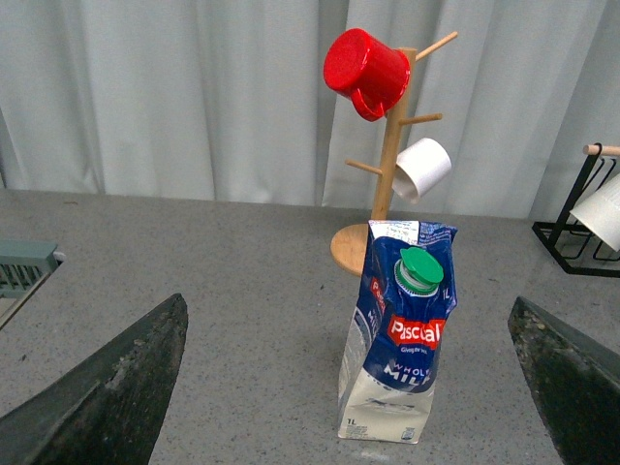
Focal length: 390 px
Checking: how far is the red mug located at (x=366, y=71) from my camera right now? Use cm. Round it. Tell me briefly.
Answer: It's 39 cm away.
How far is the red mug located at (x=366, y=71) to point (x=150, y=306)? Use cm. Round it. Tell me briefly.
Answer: About 37 cm apart.
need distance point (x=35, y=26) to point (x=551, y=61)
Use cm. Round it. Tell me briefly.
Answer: It's about 77 cm.
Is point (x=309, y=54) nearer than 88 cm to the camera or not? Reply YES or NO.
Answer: YES
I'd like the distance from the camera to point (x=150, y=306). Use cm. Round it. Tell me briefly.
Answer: It's about 48 cm away.
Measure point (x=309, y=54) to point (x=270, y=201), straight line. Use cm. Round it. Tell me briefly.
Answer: Roughly 26 cm in a straight line.
